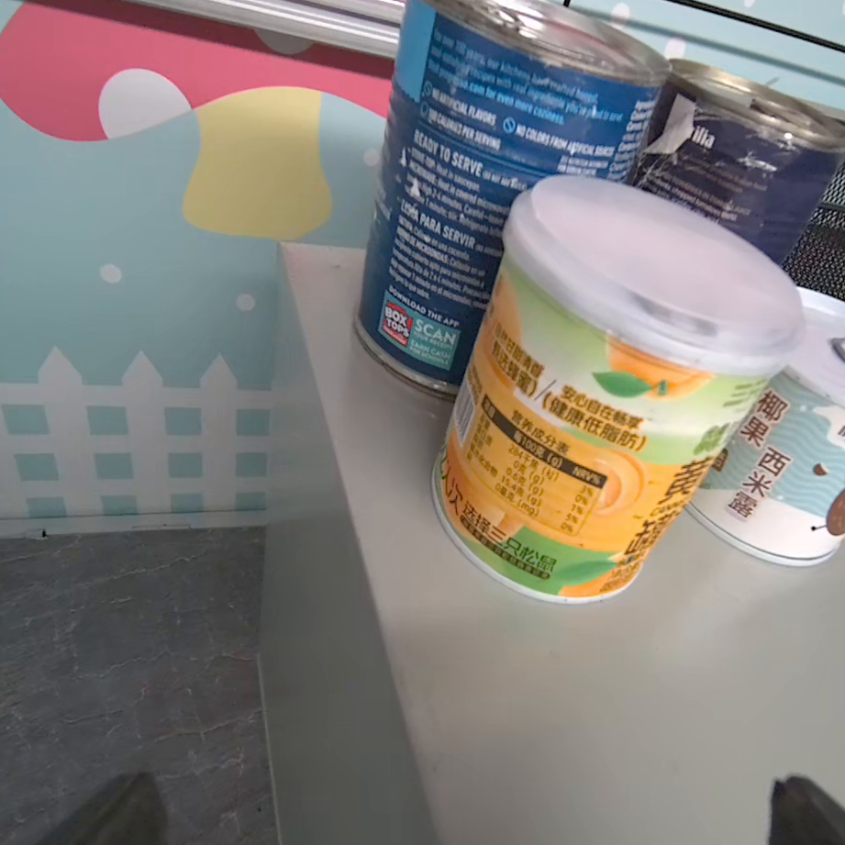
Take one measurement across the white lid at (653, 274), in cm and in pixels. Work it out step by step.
Real span ≈ 7.1 cm
Edges: (514, 204), (795, 345)
Apparent span = √((795 - 514)² + (345 - 204)²) = 314 px
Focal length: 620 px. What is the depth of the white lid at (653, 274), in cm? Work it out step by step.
Distance = focal length × real span / apparent span = 620 × 7.1 / 314 = 14.0 cm
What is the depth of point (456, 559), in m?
0.18
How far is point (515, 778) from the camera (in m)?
0.14
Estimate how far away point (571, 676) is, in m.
0.16
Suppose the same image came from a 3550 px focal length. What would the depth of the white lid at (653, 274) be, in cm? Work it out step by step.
Distance = focal length × real span / apparent span = 3550 × 7.1 / 314 = 80.3 cm
